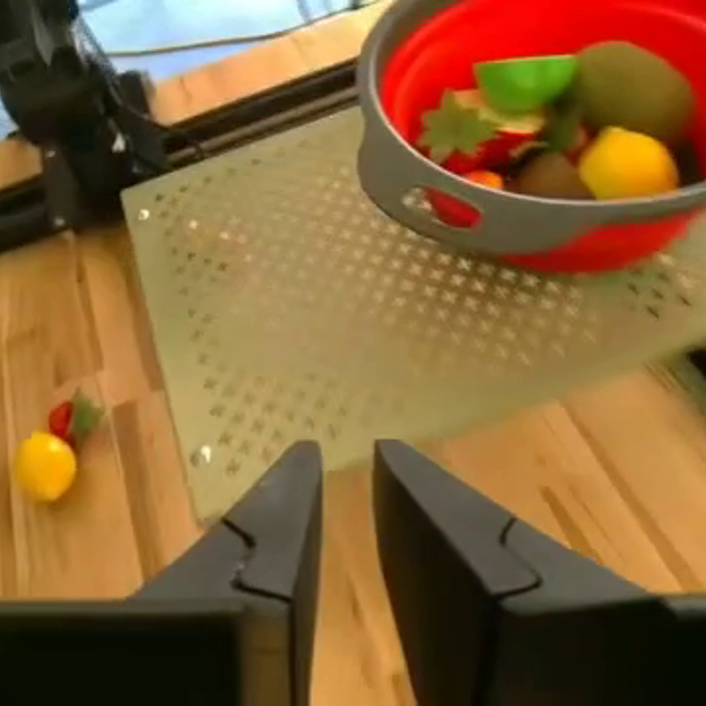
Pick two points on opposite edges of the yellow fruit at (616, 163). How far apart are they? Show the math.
Actual span ≈ 4.0 cm
Endpoints: (579, 163), (673, 163)
Apparent span = 673 - 579 = 94 px
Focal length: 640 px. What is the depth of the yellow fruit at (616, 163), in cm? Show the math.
Distance from the camera = focal length × actual span / apparent span = 640 × 4.0 / 94 = 27.2 cm
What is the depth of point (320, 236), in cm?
35.4
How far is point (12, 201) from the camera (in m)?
0.640
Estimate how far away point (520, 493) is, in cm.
41.0
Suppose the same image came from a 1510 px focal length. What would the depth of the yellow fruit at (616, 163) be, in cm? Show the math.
Distance from the camera = focal length × actual span / apparent span = 1510 × 4.0 / 94 = 64.3 cm
